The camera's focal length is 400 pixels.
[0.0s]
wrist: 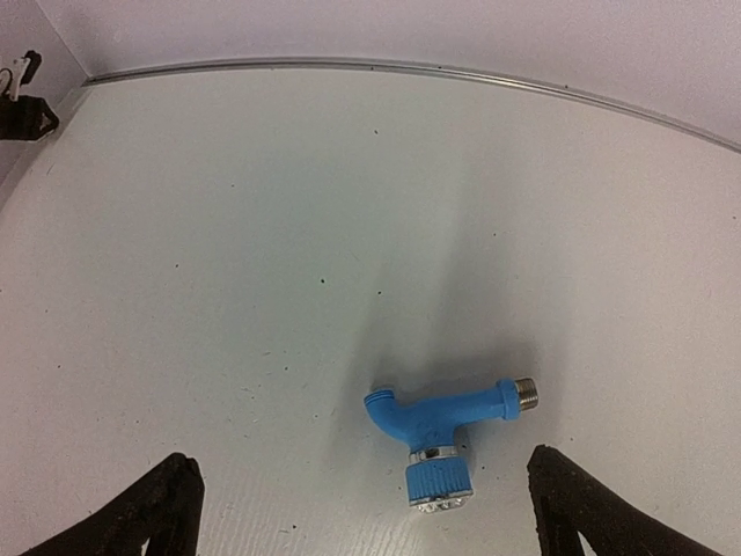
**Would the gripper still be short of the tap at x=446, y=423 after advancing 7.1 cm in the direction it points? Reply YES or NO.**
YES

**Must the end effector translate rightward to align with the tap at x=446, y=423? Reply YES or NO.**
YES

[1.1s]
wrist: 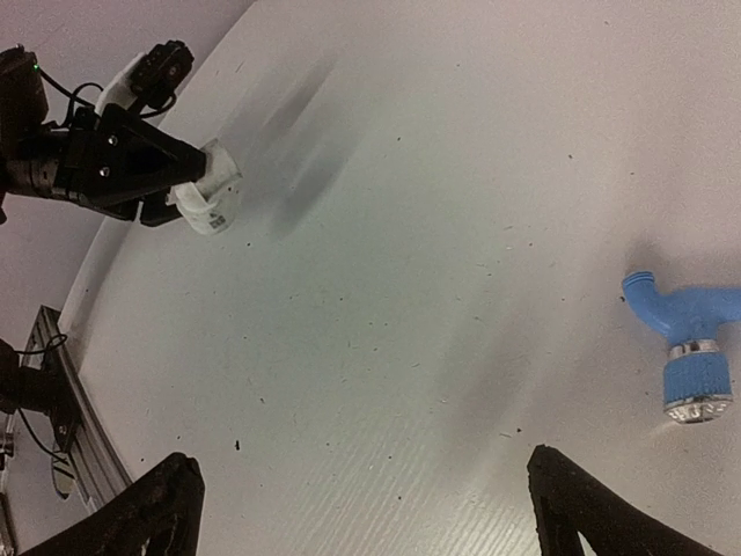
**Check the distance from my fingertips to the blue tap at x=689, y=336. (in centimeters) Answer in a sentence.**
The blue tap at x=689, y=336 lies roughly 17.2 cm from the fingertips.

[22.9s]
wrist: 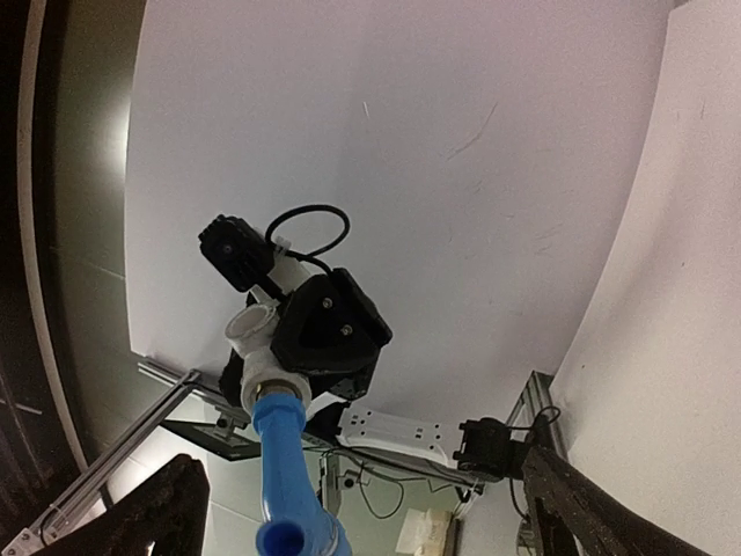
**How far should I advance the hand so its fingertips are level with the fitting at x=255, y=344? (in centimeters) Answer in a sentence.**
Ignoring sideways offset, the fitting at x=255, y=344 is ahead of the fingertips along the tool axis by 12.1 cm.

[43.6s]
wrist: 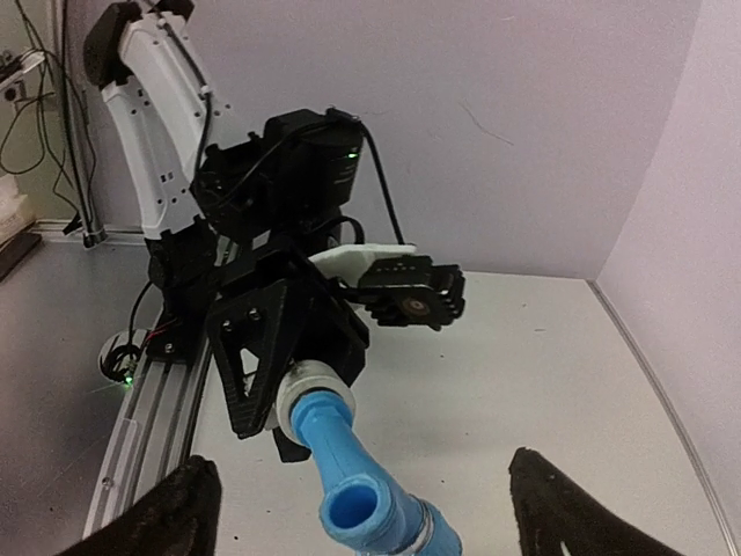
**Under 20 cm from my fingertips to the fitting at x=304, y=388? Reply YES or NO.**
YES

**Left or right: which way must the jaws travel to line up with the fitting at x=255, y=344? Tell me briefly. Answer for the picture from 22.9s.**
The fitting at x=255, y=344 is positioned to the gripper's left.

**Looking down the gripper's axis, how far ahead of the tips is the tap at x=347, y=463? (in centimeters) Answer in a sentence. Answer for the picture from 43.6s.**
The tap at x=347, y=463 lies ahead of the gripper tips, along the gripper axis, by 2.0 cm.

